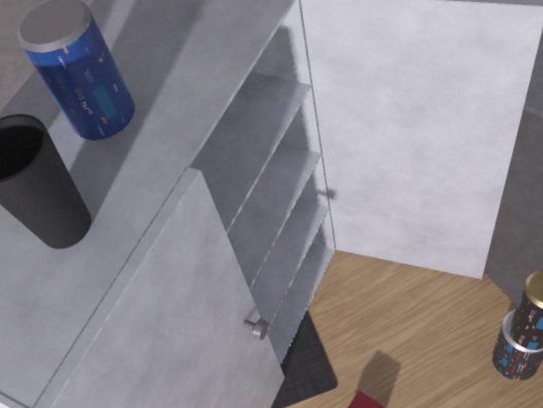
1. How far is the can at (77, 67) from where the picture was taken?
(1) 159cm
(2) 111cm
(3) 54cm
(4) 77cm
3
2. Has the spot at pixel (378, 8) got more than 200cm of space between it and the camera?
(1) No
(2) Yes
1
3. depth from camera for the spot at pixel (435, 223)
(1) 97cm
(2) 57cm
1
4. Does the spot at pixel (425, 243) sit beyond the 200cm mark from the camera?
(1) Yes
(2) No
2
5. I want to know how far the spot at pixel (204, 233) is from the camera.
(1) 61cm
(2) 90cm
1
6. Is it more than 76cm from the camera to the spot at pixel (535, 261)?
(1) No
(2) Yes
2
